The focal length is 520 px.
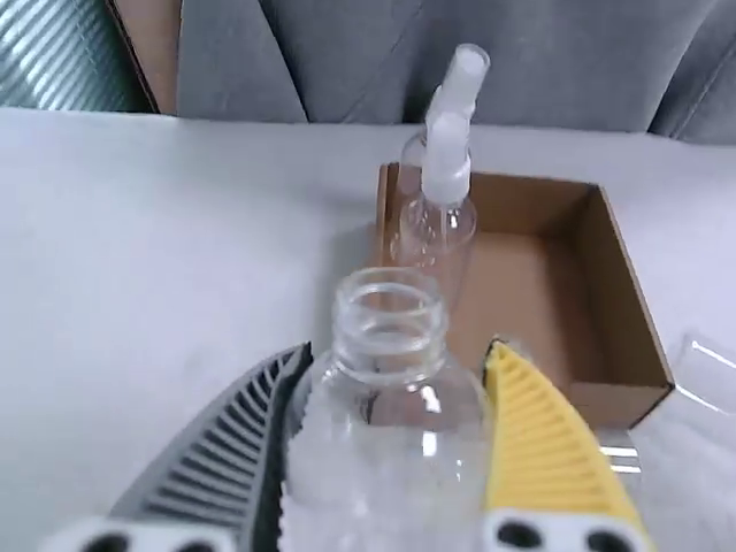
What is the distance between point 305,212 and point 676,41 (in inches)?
12.04

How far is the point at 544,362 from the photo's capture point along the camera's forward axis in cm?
31.9

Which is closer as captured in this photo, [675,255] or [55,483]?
[55,483]

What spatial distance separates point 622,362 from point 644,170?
0.787 ft

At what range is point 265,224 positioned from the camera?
392mm

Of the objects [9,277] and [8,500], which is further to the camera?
[9,277]

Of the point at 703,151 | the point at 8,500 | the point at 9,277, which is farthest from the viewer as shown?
the point at 703,151

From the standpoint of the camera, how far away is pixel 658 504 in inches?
10.35

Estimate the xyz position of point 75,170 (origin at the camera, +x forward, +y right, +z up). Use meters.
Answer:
(0.422, -0.238, 0.087)

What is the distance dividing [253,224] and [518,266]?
198mm

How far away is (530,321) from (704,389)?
0.349 ft

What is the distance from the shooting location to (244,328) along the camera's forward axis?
326mm

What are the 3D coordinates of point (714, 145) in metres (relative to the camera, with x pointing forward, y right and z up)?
(0.471, 0.313, 0.120)

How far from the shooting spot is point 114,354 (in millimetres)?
308

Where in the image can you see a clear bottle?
(390, 397)

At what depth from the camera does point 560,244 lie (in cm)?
37.8

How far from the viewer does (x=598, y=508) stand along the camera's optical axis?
80mm

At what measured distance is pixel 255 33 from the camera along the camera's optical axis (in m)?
0.39
